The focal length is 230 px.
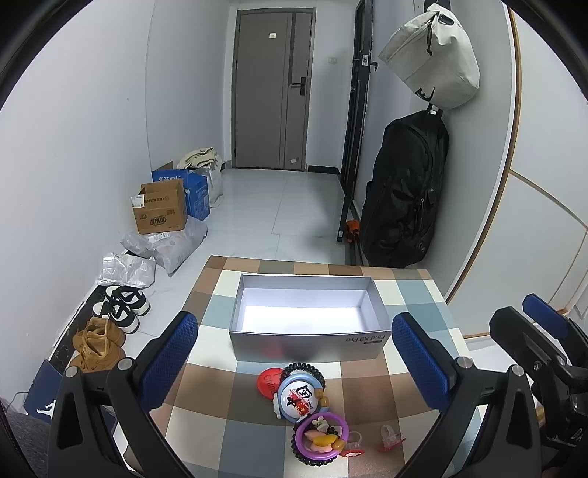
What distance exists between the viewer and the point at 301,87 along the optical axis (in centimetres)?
206.7

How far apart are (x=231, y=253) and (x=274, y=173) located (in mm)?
1499

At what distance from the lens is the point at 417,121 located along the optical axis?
0.47 m

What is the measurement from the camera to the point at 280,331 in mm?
292

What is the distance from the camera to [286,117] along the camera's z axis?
2.27 metres

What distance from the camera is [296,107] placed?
219.2 centimetres

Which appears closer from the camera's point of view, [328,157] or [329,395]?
[329,395]

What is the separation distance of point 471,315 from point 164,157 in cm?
178.5

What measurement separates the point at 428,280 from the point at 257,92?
2.51 m

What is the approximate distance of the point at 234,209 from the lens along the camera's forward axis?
160.4 centimetres

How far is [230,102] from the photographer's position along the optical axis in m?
2.14

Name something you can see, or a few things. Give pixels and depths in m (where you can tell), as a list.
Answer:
- checkered table (416,294): 0.362 m
- black coil bracelet (305,368)
- purple ring bracelet (322,438)
- pale bag (434,55)
- black backpack (404,191): 0.499 m
- red disc (268,381): 0.220 m

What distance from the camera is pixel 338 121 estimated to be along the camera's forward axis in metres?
2.24

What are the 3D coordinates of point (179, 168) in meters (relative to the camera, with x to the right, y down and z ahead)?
(-0.768, -0.488, 1.346)

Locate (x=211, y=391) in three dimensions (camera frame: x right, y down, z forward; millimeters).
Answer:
(-96, 174, 206)

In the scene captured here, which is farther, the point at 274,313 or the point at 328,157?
the point at 328,157

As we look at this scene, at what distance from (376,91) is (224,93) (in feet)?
5.80
